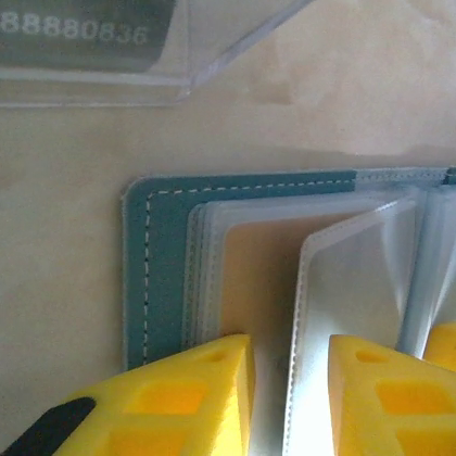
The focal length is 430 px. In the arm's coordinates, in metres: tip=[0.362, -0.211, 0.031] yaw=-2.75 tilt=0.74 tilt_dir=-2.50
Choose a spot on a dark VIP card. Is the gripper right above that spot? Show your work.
Dark VIP card: at (43, 13)
Spot straight below the gripper: (274, 344)
Gap right in the image ≈ -0.038 m
Gap up in the image ≈ 0.067 m
Image right, in the arm's axes = (cos(yaw), sin(yaw)) = (cos(-2.75), sin(-2.75)) = (-0.924, -0.382)
Image up, in the arm's axes = (-sin(yaw), cos(yaw)) = (0.382, -0.924)
Move = gap right · image right + gap up · image up = -0.038 · (-0.924, -0.382) + 0.067 · (0.382, -0.924) = (0.061, -0.047) m
Target = tip + move = (0.362, -0.211) + (0.061, -0.047) = (0.423, -0.258) m
Distance to move = √(0.061² + (-0.047)²) = 0.077 m
Lined up (within 0.02 m)? 0.077 ≥ 0.02, so no
